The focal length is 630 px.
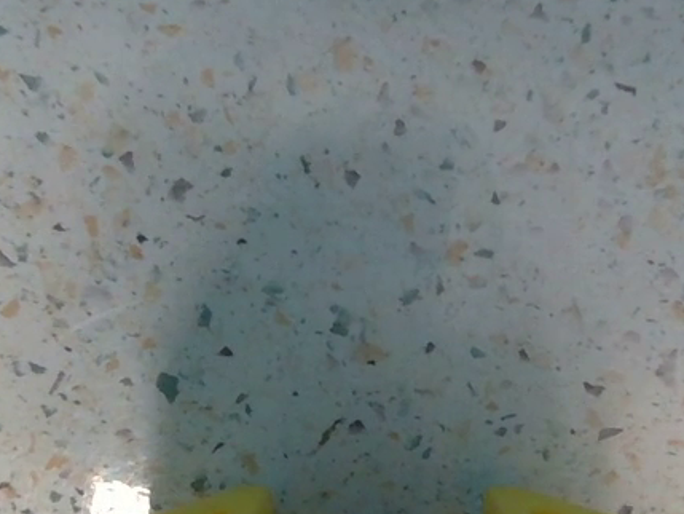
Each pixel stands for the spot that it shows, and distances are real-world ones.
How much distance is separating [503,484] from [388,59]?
0.07 meters

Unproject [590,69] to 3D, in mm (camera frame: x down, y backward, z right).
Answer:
(-26, -87, 35)

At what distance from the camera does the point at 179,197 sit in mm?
89

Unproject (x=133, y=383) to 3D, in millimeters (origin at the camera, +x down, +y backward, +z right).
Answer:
(19, -92, -30)

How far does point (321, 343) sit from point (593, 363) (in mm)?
41

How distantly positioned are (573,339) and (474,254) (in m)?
0.02

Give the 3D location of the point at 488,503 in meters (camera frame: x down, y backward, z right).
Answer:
(0.035, -0.086, 0.021)

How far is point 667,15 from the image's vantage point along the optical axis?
0.09 m

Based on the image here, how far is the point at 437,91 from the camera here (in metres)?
0.09

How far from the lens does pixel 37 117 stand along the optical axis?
8.8cm

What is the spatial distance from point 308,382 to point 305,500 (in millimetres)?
19

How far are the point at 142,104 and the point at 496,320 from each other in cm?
5.9

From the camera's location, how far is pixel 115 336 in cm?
9.1

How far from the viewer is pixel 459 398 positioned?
0.09m

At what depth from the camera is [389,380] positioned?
0.300ft

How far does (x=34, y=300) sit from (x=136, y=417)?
0.02 meters

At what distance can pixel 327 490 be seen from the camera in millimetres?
93

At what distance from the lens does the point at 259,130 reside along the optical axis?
0.09m
